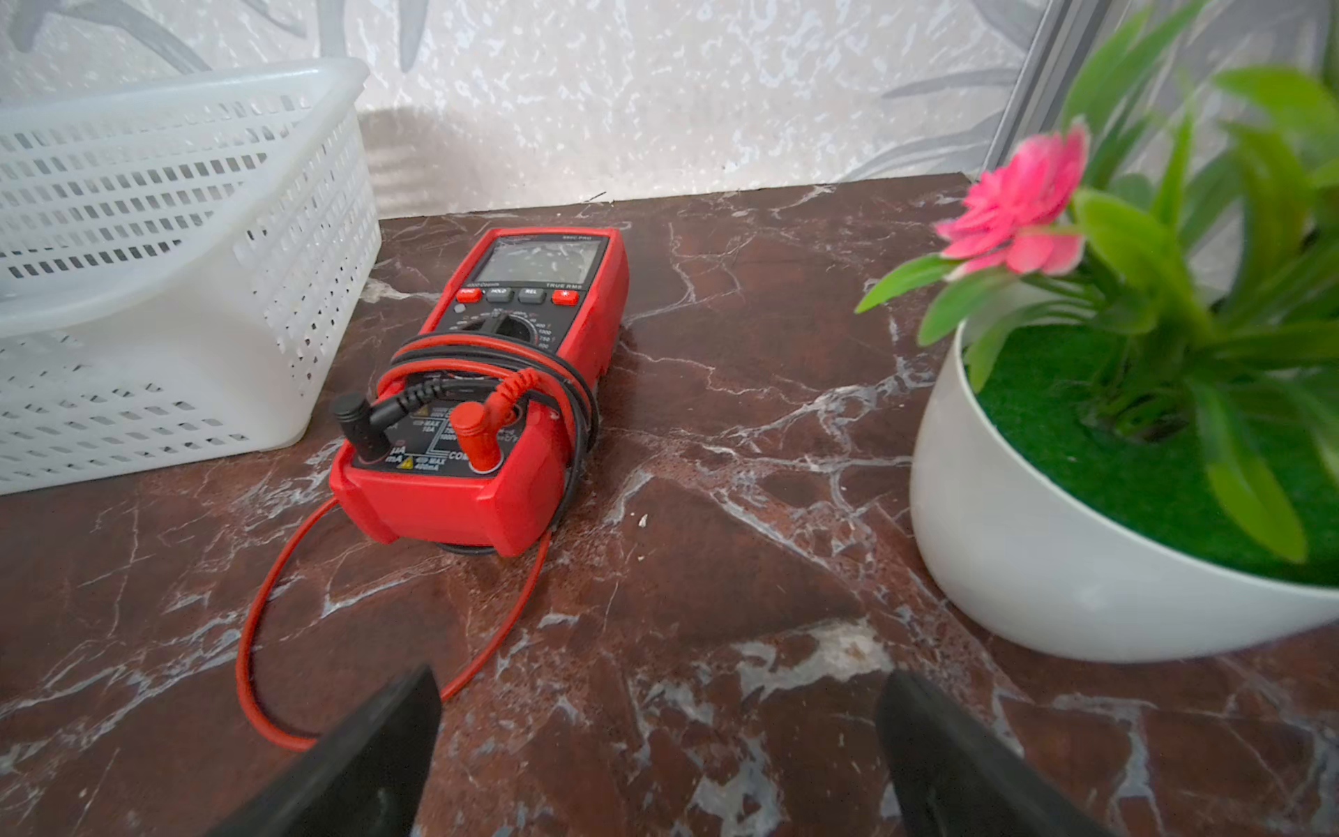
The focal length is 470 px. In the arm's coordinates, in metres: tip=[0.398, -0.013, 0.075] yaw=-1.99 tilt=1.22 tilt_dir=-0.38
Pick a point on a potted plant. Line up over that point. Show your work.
Potted plant: at (1127, 460)
Where the gripper would land: (674, 761)
Offset right in the picture ≈ 0.118 m
Offset up in the picture ≈ 0.047 m
Picture right, in the arm's axes = (cos(yaw), sin(yaw)) = (cos(-1.99), sin(-1.99)) = (-0.407, -0.913)
Picture up, in the arm's axes = (-sin(yaw), cos(yaw)) = (0.913, -0.407)
Move = offset right × picture right + offset up × picture up = 0.118 × (-0.407, -0.913) + 0.047 × (0.913, -0.407) = (-0.005, -0.127) m
Target = tip + move = (0.398, -0.013) + (-0.005, -0.127) = (0.393, -0.140) m
Length of the move = √((-0.005)² + (-0.127)²) = 0.127 m
Lined up before the move (within 0.02 m)? 0.127 ≥ 0.02, so no
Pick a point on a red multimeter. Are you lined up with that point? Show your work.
Red multimeter: at (443, 472)
Where the gripper would land: (674, 761)
Offset right in the picture ≈ -0.071 m
Offset up in the picture ≈ 0.065 m
Picture right, in the arm's axes = (cos(yaw), sin(yaw)) = (cos(-1.99), sin(-1.99)) = (-0.407, -0.913)
Picture up, in the arm's axes = (-sin(yaw), cos(yaw)) = (0.913, -0.407)
Move = offset right × picture right + offset up × picture up = -0.071 × (-0.407, -0.913) + 0.065 × (0.913, -0.407) = (0.088, 0.038) m
Target = tip + move = (0.398, -0.013) + (0.088, 0.038) = (0.486, 0.025) m
Length of the move = √(0.088² + 0.038²) = 0.096 m
Lined up (within 0.02 m)? 0.096 ≥ 0.02, so no
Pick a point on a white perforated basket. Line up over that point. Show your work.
White perforated basket: at (206, 231)
Where the gripper would land: (674, 761)
Offset right in the picture ≈ -0.152 m
Offset up in the picture ≈ 0.124 m
Picture right, in the arm's axes = (cos(yaw), sin(yaw)) = (cos(-1.99), sin(-1.99)) = (-0.407, -0.913)
Picture up, in the arm's axes = (-sin(yaw), cos(yaw)) = (0.913, -0.407)
Move = offset right × picture right + offset up × picture up = -0.152 × (-0.407, -0.913) + 0.124 × (0.913, -0.407) = (0.175, 0.088) m
Target = tip + move = (0.398, -0.013) + (0.175, 0.088) = (0.573, 0.075) m
Length of the move = √(0.175² + 0.088²) = 0.196 m
Lined up before the move (within 0.02 m)? 0.196 ≥ 0.02, so no
